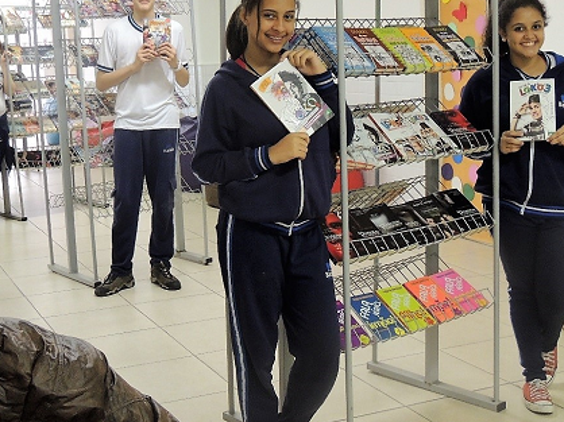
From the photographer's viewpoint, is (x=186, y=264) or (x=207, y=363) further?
(x=186, y=264)

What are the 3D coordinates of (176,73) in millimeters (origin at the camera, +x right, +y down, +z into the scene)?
(-601, -782, 4917)

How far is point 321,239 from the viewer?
275 centimetres

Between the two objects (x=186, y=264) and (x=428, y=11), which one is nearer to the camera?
(x=428, y=11)

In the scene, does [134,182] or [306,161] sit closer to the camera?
[306,161]

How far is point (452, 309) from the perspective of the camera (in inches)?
129

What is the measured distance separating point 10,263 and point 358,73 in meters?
3.86

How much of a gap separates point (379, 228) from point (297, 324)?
513mm

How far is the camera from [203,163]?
264cm

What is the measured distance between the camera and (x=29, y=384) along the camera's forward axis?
2.12m

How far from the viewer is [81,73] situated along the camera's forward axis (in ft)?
16.5

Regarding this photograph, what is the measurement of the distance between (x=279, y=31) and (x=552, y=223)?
1340 mm

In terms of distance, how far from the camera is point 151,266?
5.24m

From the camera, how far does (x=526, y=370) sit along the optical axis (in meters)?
3.41

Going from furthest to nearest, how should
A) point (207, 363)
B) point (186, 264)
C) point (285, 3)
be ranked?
point (186, 264)
point (207, 363)
point (285, 3)

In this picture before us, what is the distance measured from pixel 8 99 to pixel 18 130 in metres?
0.27

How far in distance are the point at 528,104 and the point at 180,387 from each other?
5.88ft

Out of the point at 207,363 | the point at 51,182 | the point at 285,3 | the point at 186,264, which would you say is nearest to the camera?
the point at 285,3

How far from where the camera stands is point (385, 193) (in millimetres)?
3284

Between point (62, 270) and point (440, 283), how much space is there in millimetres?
3015

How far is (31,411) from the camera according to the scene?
215 cm

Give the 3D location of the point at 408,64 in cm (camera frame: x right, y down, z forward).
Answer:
(42, -49, 293)

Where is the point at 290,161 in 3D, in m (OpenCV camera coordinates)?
(0.03, -0.15, 2.62)
